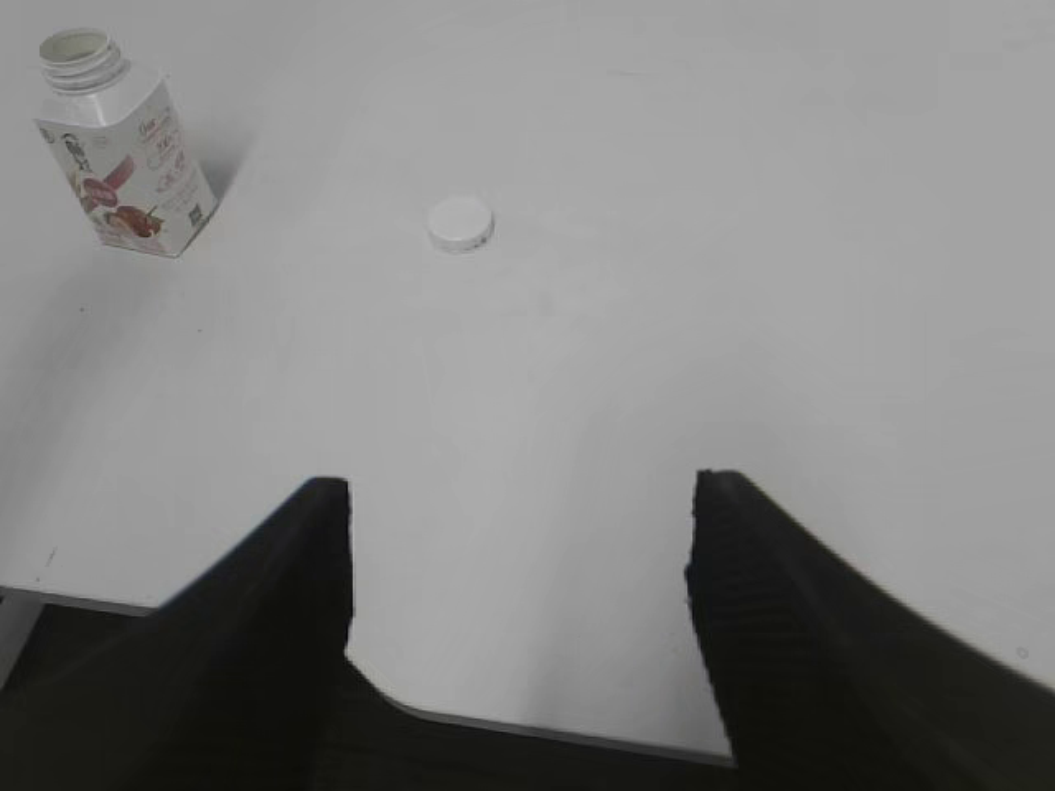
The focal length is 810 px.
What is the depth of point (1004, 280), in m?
0.458
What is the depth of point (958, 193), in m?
0.500
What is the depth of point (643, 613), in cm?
35.1
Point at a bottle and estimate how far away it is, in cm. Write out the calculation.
Pixel: (107, 124)
Edge pixels: (63, 171), (175, 115)
Apparent size = sqrt((175 - 63)**2 + (171 - 115)**2) = 125 px
True size ~ 6.5 cm
Distance = focal length * true size / apparent size = 810 * 6.5 / 125 = 42.1 cm
